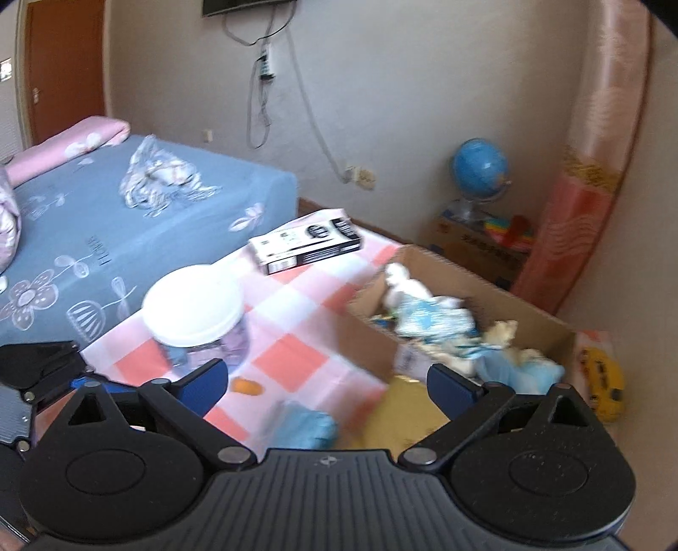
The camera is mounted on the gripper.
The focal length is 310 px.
(1) Tell me how far into the scene the tissue pack at <403, 416> sits, measured from the camera.
Solution: 0.204m
(2) depth of the mask at <307, 426>
Solution: 0.222m
(3) From the camera, how far is the point at <121, 255>?
Solution: 0.572m
(4) What is the Euclidean distance between the tissue pack at <403, 416> and the point at <235, 434>?
Solution: 0.141m
(5) What's the depth to the earplug at <248, 386>?
Solution: 0.271m
(6) depth from camera for the box at <461, 313>
Solution: 0.296m
(7) the point at <427, 359> further from lens than the point at <364, 154>
Solution: No
